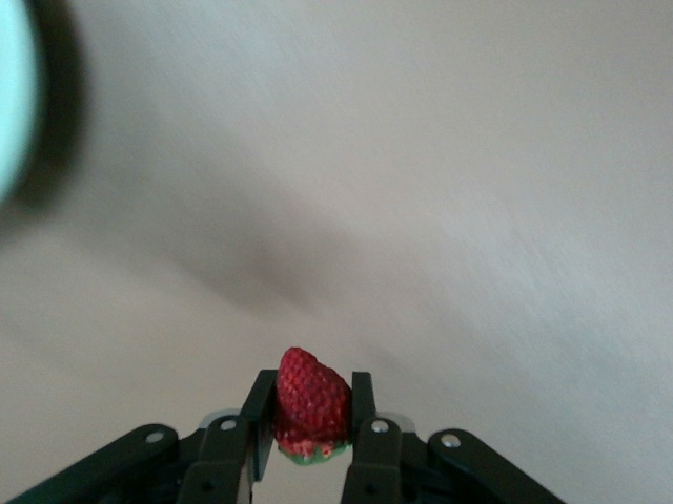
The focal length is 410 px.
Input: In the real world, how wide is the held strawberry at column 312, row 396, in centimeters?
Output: 2.5 centimeters
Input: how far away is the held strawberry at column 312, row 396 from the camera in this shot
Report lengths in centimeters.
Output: 13.5 centimeters
